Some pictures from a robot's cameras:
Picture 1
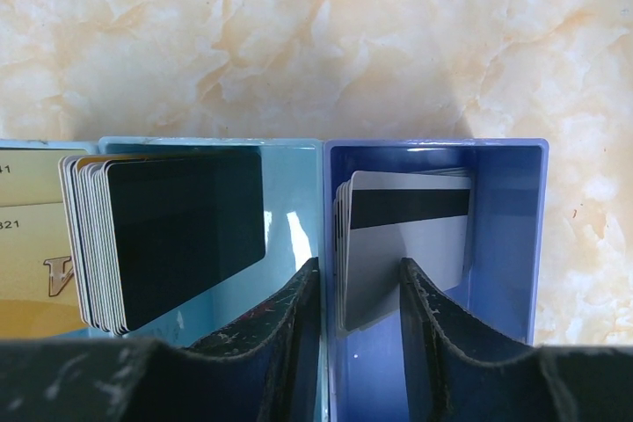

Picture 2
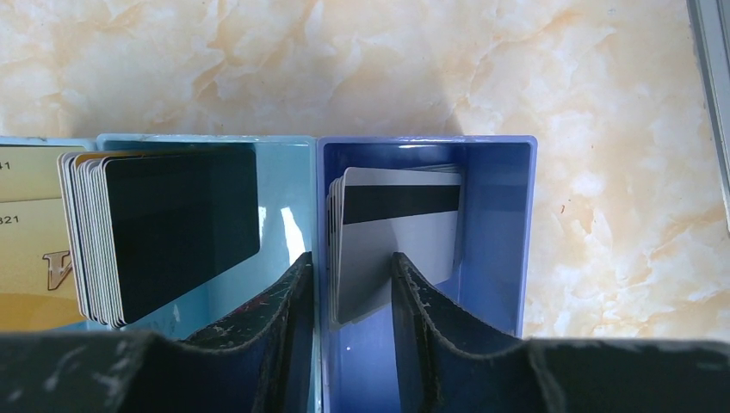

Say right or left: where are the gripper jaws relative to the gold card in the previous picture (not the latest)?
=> right
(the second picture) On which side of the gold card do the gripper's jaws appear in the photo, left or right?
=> right
